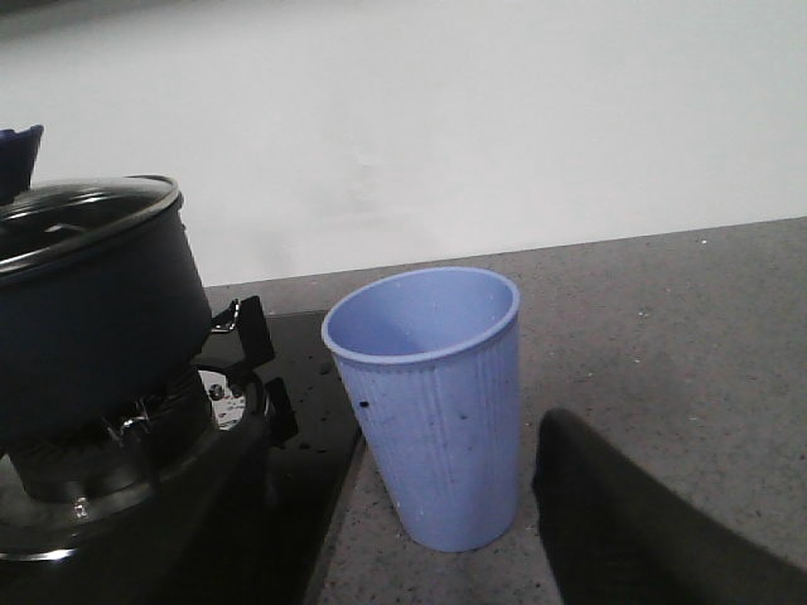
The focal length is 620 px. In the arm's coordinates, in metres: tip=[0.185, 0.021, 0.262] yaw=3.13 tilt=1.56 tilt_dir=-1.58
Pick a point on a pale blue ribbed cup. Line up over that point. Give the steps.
Pale blue ribbed cup: pixel (434, 405)
Going straight down, the gripper lands: below the picture
Gap right in the picture ≈ -0.002 m
Gap up in the picture ≈ 0.098 m
Picture right, in the arm's axes = (cos(yaw), sin(yaw)) = (cos(3.13), sin(3.13)) = (-1.000, 0.012)
Picture up, in the arm's axes = (-sin(yaw), cos(yaw)) = (-0.012, -1.000)
Move = gap right × picture right + gap up × picture up = -0.002 × (-1.000, 0.012) + 0.098 × (-0.012, -1.000) = (0.001, -0.098) m
New position = tip + move = (0.185, 0.021) + (0.001, -0.098) = (0.186, -0.077) m
Distance to move = √(0.001² + (-0.098)²) = 0.098 m
Lined up before moving (within 0.02 m)? 0.098 ≥ 0.02, so no
